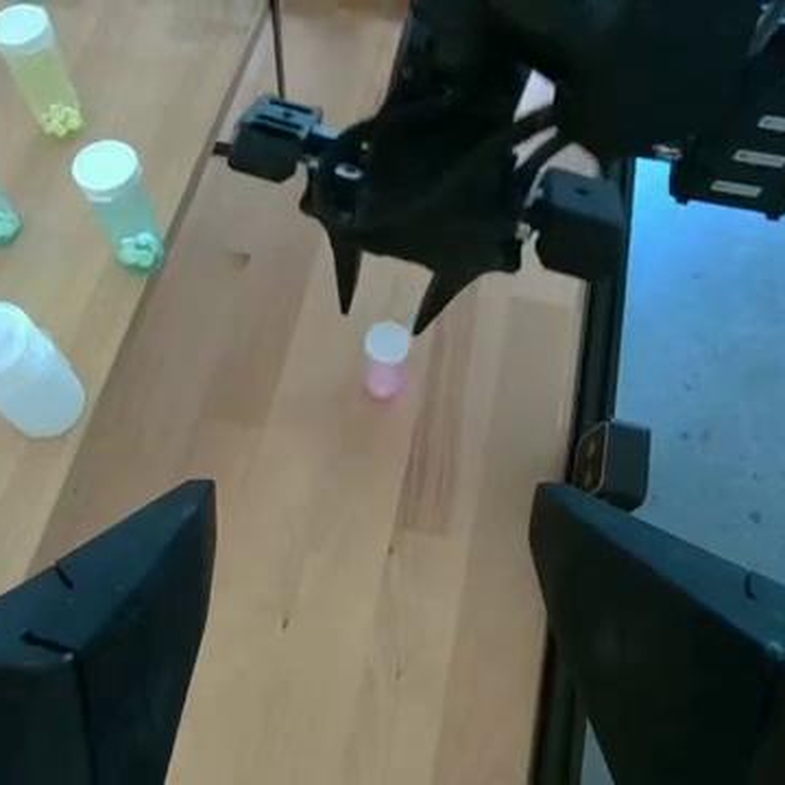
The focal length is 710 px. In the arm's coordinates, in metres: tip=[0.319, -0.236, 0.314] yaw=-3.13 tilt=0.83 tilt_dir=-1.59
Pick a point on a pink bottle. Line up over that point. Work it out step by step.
Pink bottle: at (384, 358)
Going straight down, the gripper lands at: (315, 696)
Offset right in the picture ≈ 0.039 m
Offset up in the picture ≈ 0.177 m
Picture right, in the arm's axes = (cos(yaw), sin(yaw)) = (cos(-3.13), sin(-3.13)) = (-1.000, -0.012)
Picture up, in the arm's axes = (-sin(yaw), cos(yaw)) = (0.012, -1.000)
Move = offset right * picture right + offset up * picture up = 0.039 * (-1.000, -0.012) + 0.177 * (0.012, -1.000) = (-0.037, -0.177) m
Target = tip + move = (0.319, -0.236) + (-0.037, -0.177) = (0.282, -0.413) m
Length of the move = sqrt((-0.037)^2 + (-0.177)^2) = 0.181 m
Already lined up (within 0.02 m)? 0.181 >= 0.02, so no
